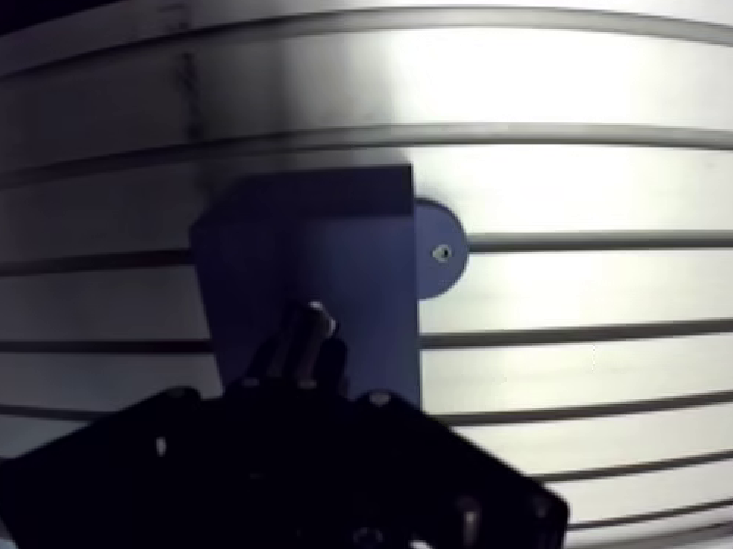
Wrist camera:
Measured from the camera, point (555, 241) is 25 cm away.
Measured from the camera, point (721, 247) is 24 cm away.
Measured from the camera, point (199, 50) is 22 cm away.
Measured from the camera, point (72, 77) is 23 cm away.
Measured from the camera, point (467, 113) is 22 cm away.
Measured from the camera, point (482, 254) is 25 cm away.
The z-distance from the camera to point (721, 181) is 22 cm.
